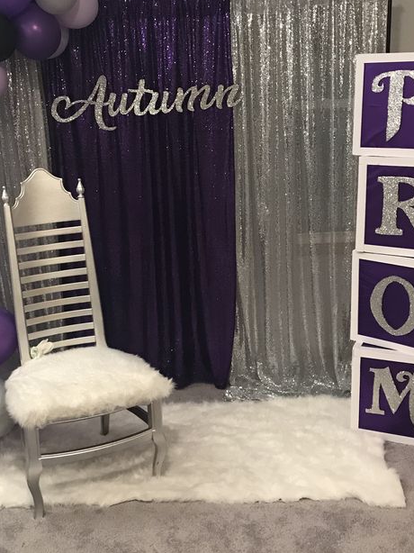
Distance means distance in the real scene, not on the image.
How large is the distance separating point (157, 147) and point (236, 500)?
155cm

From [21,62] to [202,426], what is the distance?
1747 mm

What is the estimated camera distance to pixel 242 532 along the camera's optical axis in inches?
92.3

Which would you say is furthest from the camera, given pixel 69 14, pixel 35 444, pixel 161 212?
pixel 161 212

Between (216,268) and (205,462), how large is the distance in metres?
0.96

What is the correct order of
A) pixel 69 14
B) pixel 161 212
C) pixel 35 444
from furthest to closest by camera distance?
pixel 161 212 → pixel 69 14 → pixel 35 444

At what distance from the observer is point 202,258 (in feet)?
11.0

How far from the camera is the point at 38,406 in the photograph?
2.26 metres

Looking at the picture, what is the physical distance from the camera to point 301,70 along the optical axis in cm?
318

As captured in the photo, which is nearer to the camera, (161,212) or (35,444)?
(35,444)

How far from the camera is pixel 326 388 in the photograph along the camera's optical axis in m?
3.38

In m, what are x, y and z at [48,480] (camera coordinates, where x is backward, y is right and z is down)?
(-2.63, -0.58, 0.75)

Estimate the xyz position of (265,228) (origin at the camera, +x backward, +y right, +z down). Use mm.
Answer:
(-3341, 271, -222)

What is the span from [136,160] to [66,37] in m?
0.60

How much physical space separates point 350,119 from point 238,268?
835mm

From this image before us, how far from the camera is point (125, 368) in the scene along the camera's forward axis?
8.15 ft

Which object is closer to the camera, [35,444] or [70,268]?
[35,444]

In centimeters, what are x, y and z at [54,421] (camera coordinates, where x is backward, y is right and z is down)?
(-229, -49, 46)

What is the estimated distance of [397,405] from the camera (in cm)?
286

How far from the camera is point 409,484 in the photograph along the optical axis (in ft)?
8.57

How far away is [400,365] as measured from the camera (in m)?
2.83

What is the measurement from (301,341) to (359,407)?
613 mm

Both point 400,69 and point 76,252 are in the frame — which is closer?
point 400,69
